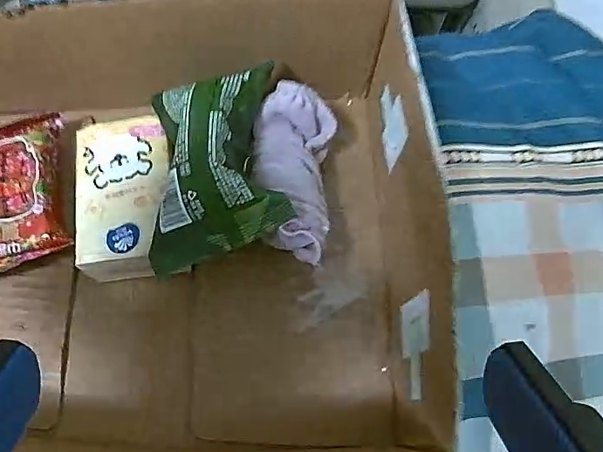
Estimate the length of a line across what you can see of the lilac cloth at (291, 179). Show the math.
Physical size ≈ 10.4 cm
Edges: (286, 251), (300, 83)
Size in pixels = √((300 − 286)² + (251 − 83)²) = 169 px
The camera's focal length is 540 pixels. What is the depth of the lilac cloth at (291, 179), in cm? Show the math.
Depth = focal length × physical size / size in pixels = 540 × 10.4 / 169 = 33.2 cm
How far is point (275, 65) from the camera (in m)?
0.35
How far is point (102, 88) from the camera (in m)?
0.36
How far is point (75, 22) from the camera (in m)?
0.31
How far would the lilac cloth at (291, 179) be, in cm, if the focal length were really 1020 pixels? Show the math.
Depth = focal length × physical size / size in pixels = 1020 × 10.4 / 169 = 62.8 cm
